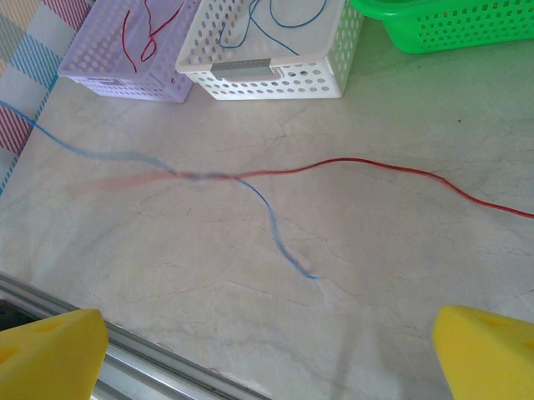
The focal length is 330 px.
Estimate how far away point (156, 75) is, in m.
0.453
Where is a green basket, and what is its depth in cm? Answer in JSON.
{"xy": [420, 25], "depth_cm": 29.8}
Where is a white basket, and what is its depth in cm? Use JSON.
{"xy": [315, 74], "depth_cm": 35.0}
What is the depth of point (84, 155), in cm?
59.1
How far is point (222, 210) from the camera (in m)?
0.410
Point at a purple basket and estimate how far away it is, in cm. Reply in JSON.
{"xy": [95, 62], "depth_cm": 61.0}
